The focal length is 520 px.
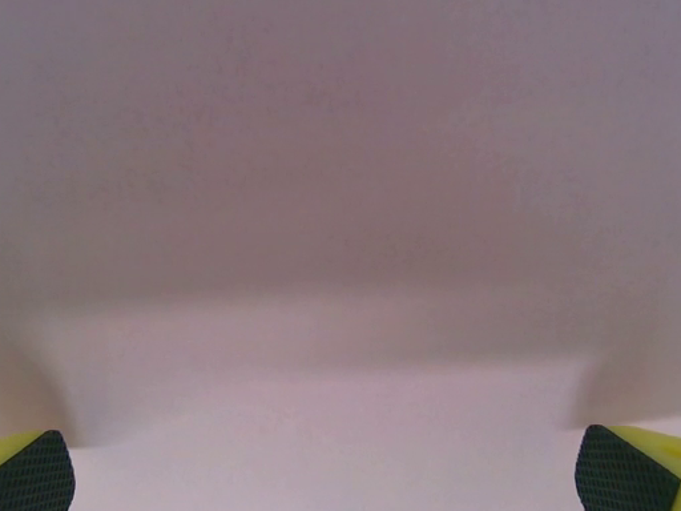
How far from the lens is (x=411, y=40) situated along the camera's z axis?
0.232 feet

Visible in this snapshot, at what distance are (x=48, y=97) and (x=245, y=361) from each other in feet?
0.169

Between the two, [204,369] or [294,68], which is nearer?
[294,68]

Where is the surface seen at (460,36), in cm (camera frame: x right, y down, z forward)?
(1.6, -2.9, 7.1)

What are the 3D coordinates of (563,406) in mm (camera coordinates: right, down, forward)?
(42, 29, 101)

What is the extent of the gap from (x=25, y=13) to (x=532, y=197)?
0.076 meters

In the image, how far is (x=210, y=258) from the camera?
0.083 m

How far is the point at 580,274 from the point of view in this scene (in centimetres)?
8.9

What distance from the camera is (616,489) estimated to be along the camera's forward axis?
84 millimetres

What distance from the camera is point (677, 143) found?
0.080m

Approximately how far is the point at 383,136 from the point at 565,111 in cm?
2.6

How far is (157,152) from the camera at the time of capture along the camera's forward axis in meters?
0.075

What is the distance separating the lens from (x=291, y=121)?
74 millimetres

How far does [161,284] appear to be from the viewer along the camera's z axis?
8.4cm

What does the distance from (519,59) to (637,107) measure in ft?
0.064

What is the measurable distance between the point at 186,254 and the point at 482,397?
60mm

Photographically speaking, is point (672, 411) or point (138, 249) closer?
point (138, 249)

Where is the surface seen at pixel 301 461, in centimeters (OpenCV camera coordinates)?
(-0.8, 4.1, 10.3)

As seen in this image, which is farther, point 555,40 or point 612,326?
point 612,326

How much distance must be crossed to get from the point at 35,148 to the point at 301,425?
6.5 cm

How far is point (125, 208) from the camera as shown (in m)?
0.078
